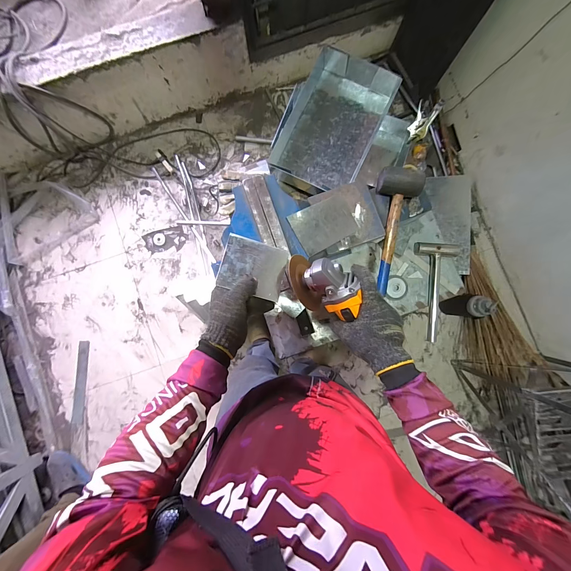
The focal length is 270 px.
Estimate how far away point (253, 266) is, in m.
0.46
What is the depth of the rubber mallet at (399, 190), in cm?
65.8
